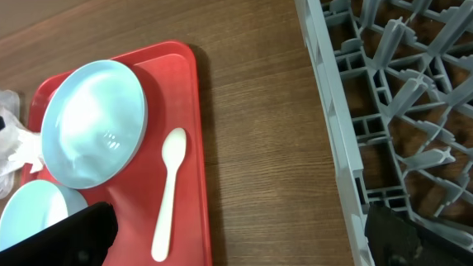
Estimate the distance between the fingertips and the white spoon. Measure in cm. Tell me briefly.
Straight-line range from the fingertips to the white spoon: 25.2cm.

